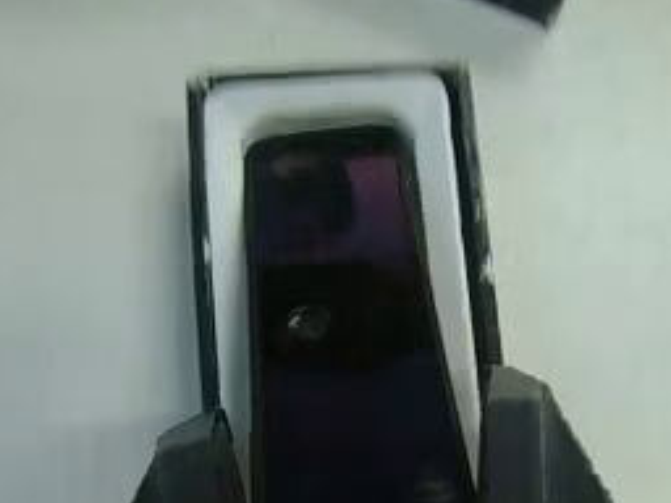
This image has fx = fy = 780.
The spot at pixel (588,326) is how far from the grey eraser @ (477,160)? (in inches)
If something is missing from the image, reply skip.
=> skip
How far is the spot at pixel (509,360) from where the picture was taken? (in inches)
=> 6.0
What distance is the spot at pixel (643,391) from the camera at? (in inches)
=> 5.9
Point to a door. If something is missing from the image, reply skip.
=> skip
